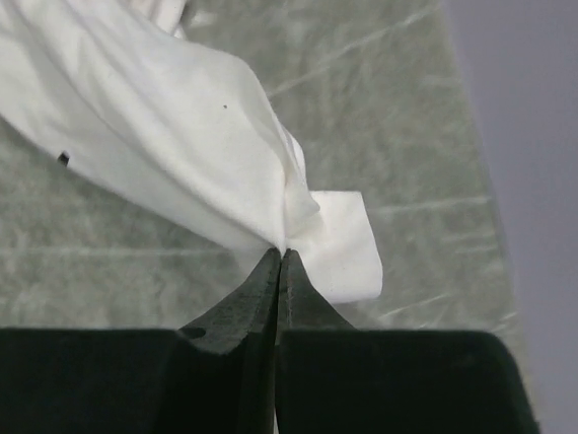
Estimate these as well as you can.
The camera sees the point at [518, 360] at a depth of 53 centimeters.
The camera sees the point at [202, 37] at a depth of 36 centimeters.
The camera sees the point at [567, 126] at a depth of 39 centimeters.
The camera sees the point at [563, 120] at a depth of 39 centimeters.
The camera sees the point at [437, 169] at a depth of 47 centimeters.
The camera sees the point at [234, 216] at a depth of 19 centimeters.
